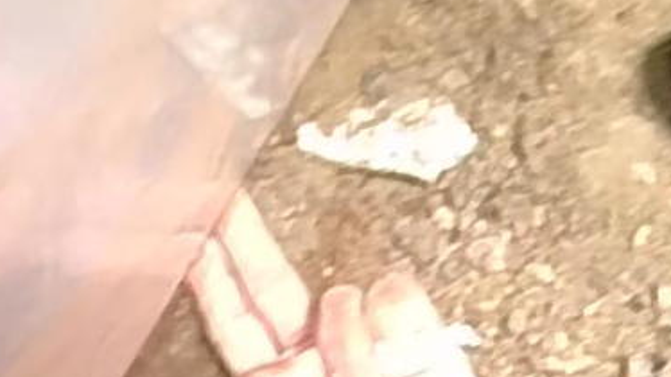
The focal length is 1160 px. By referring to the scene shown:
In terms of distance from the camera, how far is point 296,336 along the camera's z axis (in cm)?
47.9

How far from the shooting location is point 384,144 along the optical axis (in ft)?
1.752

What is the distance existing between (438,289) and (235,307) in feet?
0.297

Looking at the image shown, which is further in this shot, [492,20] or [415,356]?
[492,20]

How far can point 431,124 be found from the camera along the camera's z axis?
54.0cm

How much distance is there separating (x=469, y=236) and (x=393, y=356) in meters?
0.096

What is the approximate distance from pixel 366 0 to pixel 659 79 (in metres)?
0.141

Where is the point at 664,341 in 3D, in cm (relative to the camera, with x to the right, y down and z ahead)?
(14.4, 6.7, 50.3)

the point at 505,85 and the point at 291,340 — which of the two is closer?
the point at 291,340

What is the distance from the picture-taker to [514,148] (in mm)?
526

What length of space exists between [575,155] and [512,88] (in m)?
0.043

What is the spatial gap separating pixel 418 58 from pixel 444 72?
14 mm

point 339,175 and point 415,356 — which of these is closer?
point 415,356

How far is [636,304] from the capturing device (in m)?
0.506

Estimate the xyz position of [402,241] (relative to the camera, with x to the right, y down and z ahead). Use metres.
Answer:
(0.030, 0.024, 0.518)

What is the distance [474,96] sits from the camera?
1.778 ft

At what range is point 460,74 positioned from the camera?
0.544 metres

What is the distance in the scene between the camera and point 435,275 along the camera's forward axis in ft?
1.697

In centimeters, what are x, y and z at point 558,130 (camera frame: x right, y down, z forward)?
(10.1, -2.6, 52.1)

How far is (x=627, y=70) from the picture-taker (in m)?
0.521

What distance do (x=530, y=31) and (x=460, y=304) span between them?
0.129m
